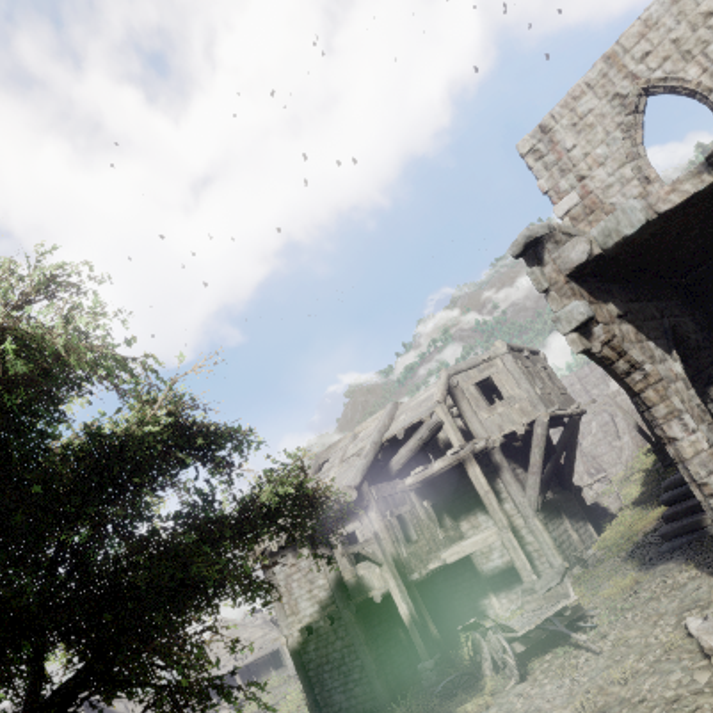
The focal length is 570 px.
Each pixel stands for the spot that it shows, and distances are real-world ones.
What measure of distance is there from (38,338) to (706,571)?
1214 centimetres

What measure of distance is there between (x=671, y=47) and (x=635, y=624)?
12390 mm

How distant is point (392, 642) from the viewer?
17.2m

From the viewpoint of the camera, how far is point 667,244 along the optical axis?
1045 cm

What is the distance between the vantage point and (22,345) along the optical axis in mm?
5328

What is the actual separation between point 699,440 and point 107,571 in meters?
8.97

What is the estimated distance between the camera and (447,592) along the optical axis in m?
20.1

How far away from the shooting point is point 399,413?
68.8 ft

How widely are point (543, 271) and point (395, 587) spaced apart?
937 cm

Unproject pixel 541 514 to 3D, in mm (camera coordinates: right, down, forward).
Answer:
(6399, 5549, 19091)

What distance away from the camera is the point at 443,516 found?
1981 cm

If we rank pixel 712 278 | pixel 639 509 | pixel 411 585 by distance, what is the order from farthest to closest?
pixel 639 509
pixel 411 585
pixel 712 278

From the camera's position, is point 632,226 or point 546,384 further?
point 546,384

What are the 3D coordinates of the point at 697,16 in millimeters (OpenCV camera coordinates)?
(7297, -7109, 13119)

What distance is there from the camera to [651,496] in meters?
24.4

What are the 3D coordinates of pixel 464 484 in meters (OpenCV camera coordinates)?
(3.95, 4.74, 20.17)

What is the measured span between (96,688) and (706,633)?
8.97 meters

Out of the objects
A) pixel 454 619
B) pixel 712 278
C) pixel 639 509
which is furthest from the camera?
pixel 639 509

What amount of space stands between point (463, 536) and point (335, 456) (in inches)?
228

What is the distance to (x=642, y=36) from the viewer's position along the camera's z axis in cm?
1393

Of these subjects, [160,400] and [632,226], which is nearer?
[160,400]

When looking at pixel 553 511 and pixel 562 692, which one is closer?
pixel 562 692

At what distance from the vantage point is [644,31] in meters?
13.9
